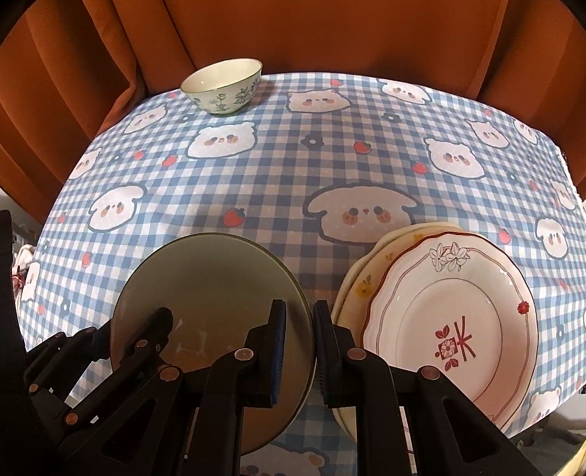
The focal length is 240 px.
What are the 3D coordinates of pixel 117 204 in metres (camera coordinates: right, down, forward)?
(-0.248, -0.050, 0.272)

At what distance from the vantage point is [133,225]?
0.827 ft

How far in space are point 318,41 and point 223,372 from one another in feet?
1.607

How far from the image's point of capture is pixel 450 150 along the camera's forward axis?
0.943 ft

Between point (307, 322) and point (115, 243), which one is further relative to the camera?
point (115, 243)

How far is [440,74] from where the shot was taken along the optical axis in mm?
332

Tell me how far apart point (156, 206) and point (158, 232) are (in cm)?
4.1

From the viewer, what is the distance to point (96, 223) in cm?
26.1

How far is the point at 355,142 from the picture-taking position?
0.293 m

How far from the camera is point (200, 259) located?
0.439 ft

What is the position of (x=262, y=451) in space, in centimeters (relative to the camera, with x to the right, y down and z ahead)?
(-2.7, 17.8, 14.0)

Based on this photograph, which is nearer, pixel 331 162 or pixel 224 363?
pixel 224 363

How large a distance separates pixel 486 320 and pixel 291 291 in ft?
0.597

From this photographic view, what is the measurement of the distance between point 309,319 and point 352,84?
17.14 inches

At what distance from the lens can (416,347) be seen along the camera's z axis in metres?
0.151

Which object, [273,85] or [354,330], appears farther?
[273,85]

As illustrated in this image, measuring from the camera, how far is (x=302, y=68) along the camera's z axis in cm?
38.9
